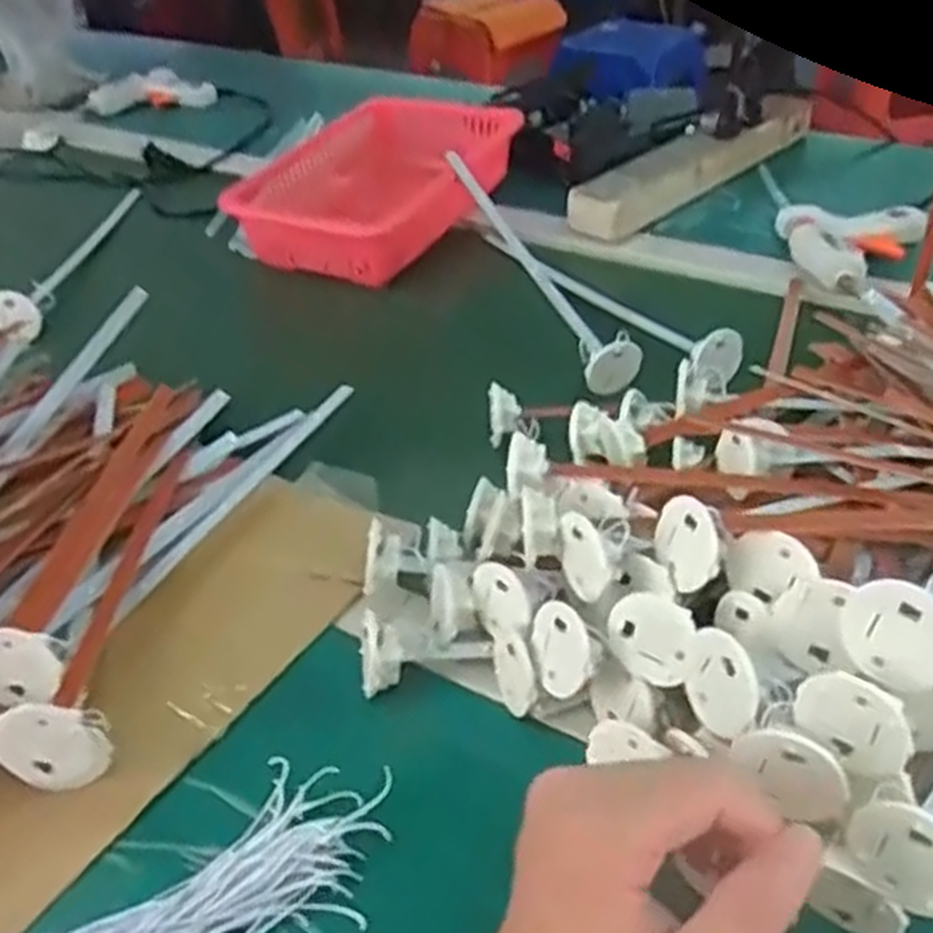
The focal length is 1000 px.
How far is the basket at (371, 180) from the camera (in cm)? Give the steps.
Edges: (267, 264), (512, 108)
True size: about 25.4 cm
Size in pixels = sqrt((512 - 267)^2 + (264 - 108)^2) = 290 px
Depth = focal length * true size / size in pixels = 1000 * 25.4 / 290 = 87.6 cm
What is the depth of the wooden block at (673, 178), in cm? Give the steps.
Edges: (567, 224), (812, 108)
True size: about 24.8 cm
Size in pixels = sqrt((812 - 567)^2 + (224 - 108)^2) = 271 px
Depth = focal length * true size / size in pixels = 1000 * 24.8 / 271 = 91.5 cm
